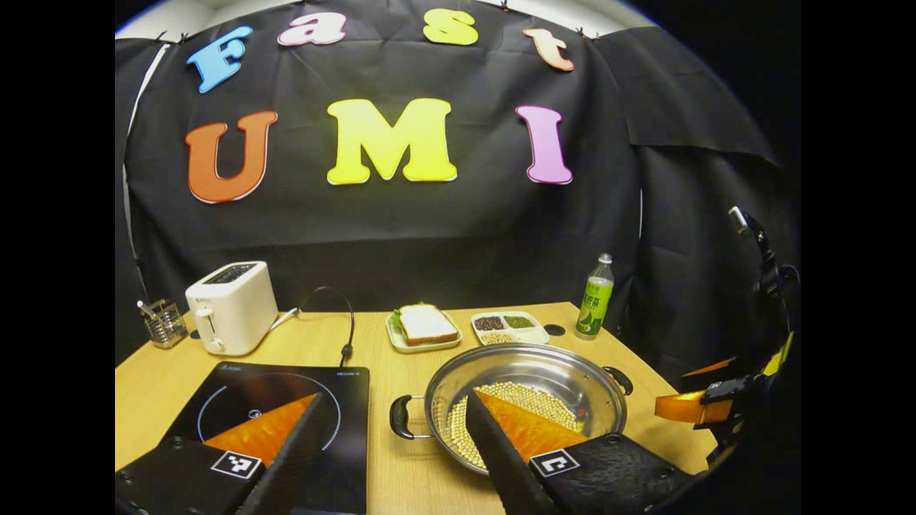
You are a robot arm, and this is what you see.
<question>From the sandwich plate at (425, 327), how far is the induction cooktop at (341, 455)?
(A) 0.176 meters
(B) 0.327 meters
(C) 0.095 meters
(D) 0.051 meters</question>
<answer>B</answer>
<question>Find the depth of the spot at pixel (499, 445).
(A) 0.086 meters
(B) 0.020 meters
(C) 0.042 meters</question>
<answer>A</answer>
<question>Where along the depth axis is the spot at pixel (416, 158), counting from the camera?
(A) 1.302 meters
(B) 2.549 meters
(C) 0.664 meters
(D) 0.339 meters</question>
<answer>C</answer>
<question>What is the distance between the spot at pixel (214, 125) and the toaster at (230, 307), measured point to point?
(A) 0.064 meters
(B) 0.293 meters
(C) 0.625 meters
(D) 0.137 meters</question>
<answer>C</answer>
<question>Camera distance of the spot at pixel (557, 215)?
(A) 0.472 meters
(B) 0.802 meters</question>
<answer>B</answer>
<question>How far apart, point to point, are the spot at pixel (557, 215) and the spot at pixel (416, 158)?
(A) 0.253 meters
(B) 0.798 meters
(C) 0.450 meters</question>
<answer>C</answer>
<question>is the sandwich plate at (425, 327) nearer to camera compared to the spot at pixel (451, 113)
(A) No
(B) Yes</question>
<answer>B</answer>
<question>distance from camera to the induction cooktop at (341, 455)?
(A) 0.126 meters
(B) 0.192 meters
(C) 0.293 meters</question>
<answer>B</answer>
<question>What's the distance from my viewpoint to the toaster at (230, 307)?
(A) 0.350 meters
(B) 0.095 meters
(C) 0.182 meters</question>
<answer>A</answer>
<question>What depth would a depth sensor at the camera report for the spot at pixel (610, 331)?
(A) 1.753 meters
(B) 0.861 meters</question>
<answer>B</answer>
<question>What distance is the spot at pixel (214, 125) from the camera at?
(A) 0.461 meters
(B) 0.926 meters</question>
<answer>A</answer>
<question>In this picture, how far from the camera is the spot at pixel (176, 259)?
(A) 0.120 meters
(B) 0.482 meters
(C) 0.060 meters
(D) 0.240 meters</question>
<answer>B</answer>
